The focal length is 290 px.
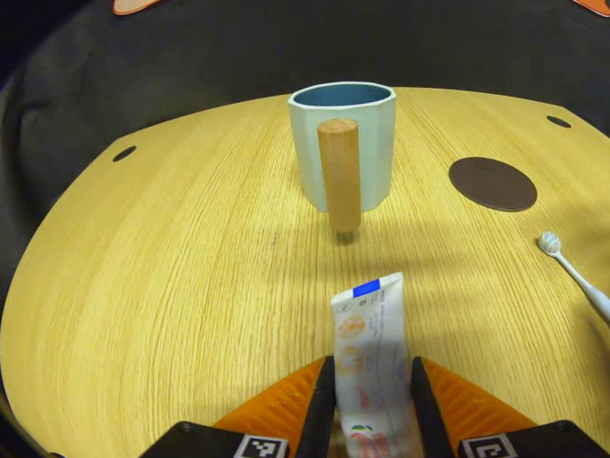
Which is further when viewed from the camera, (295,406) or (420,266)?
(420,266)

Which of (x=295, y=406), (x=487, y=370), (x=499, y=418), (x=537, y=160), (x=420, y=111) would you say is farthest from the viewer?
(x=420, y=111)

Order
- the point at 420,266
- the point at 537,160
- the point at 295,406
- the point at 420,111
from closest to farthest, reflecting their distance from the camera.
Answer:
the point at 295,406, the point at 420,266, the point at 537,160, the point at 420,111

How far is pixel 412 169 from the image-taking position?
11.37 inches

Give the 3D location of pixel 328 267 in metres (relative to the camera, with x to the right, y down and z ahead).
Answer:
(0.017, 0.034, 0.216)

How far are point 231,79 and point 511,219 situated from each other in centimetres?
56.0

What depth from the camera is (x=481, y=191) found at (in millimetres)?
244

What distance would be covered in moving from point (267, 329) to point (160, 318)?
103mm

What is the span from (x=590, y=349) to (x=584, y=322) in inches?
1.08

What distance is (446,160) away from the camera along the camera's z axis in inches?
11.56

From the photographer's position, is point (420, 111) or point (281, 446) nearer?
point (281, 446)

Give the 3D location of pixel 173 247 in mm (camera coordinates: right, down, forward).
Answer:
(-137, 18, 269)

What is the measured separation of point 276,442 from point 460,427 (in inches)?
2.54

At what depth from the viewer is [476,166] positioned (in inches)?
10.88

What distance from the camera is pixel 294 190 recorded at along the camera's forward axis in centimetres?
29.3

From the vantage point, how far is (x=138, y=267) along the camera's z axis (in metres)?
0.26

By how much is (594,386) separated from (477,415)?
0.15m

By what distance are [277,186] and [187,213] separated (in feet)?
0.36

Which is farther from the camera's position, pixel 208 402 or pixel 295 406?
pixel 208 402

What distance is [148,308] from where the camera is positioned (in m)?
0.22

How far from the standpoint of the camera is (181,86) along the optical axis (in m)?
0.49

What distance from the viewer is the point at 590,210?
201 millimetres

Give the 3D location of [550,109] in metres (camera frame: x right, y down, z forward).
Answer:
(0.525, -0.341, 0.411)
